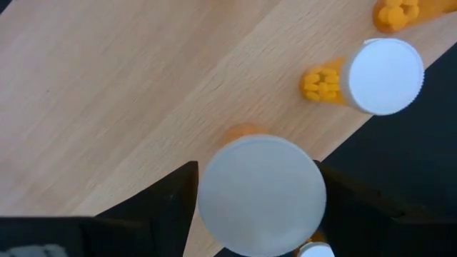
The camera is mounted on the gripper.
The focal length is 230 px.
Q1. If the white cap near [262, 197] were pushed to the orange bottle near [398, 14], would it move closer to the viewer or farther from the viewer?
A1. farther

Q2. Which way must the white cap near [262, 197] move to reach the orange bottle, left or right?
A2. right

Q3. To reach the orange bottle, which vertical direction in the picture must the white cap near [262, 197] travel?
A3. up

